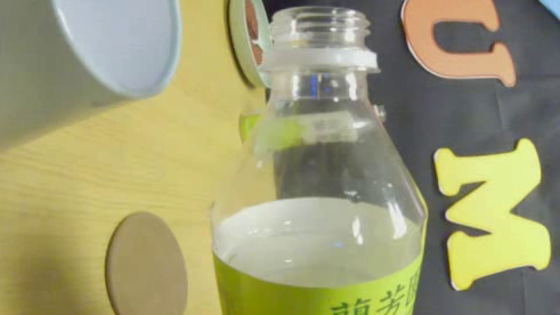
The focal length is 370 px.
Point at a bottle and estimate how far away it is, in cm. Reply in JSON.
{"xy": [318, 213], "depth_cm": 8.8}
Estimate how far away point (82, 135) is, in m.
0.213
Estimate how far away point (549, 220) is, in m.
0.740
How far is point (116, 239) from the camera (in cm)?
23.5
